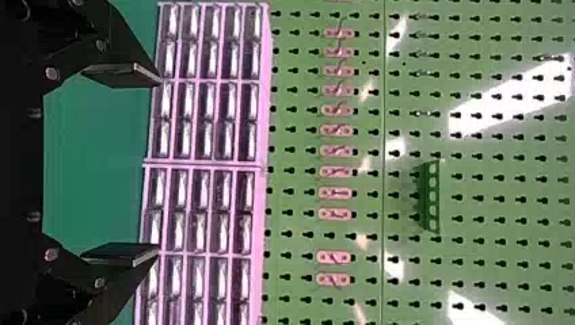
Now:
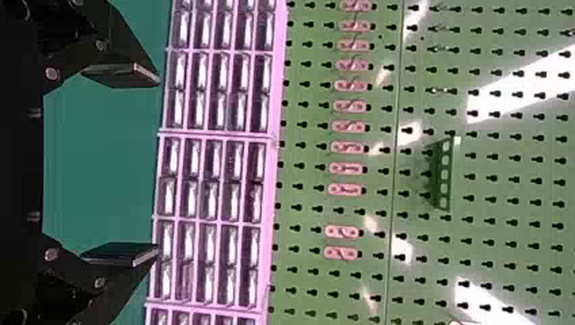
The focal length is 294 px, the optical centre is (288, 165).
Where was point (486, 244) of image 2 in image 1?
[476, 264]
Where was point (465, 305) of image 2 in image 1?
out of view
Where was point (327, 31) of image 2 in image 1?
[312, 58]
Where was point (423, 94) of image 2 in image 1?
[408, 117]
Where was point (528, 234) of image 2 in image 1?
[516, 253]
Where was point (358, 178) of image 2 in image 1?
[348, 202]
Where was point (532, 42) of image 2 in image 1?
[507, 67]
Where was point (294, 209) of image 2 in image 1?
[285, 235]
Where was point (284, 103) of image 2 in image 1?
[271, 129]
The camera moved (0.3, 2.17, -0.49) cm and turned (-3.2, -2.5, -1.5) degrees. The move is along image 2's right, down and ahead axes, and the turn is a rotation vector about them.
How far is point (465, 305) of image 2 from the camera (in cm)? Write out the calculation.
Match in image 1: out of view, so can't triangulate
Estimated depth ≈ 68.0 cm
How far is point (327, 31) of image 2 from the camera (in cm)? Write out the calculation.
Match in image 1: (312, 58)
Lens distortion: small
Corrected for the turn = (312, 58) rotated by (3.2, 2.5, 1.5) degrees = (329, 39)
Parallax in y = 39 - 31 = 8 px, too small to triangulate
Estimated depth ≈ 71.1 cm
